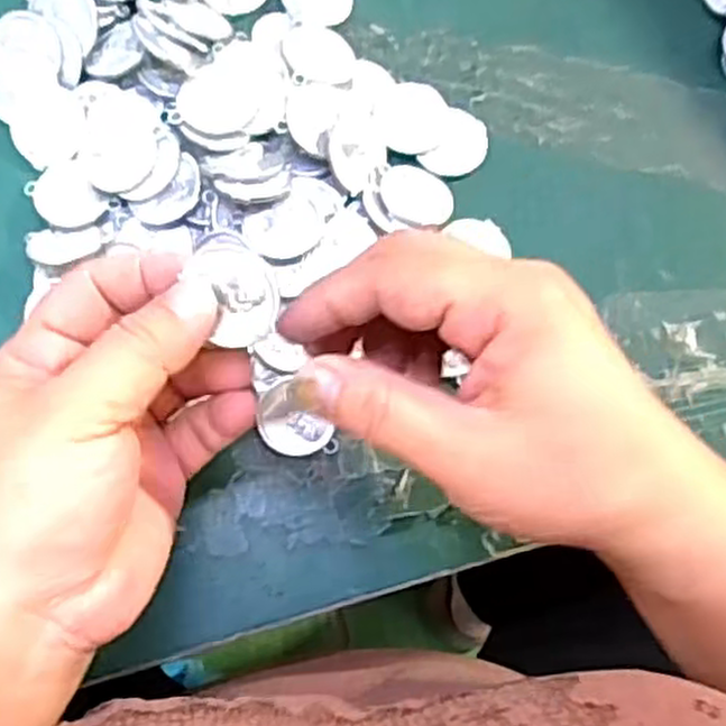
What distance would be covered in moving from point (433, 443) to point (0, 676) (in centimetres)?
12.9

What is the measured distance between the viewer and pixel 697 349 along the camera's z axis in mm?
350

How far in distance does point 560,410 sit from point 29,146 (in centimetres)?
23.6

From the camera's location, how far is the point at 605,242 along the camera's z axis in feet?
1.188

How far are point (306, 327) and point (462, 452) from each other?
0.061 metres

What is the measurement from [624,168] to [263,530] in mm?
207

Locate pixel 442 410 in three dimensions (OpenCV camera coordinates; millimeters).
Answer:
(20, 14, 228)

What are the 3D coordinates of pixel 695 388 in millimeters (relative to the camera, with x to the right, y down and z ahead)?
(127, 13, 345)

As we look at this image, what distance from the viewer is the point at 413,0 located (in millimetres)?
382

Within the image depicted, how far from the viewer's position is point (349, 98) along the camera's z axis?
13.85 inches

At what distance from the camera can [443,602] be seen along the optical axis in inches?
38.84

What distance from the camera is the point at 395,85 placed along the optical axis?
14.34 inches

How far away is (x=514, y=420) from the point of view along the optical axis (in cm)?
22.2

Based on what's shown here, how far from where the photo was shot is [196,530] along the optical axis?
30.4 centimetres

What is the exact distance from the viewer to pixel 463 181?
0.358 m

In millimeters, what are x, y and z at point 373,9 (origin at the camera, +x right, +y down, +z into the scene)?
(2, -142, 379)

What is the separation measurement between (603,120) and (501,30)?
2.25 inches
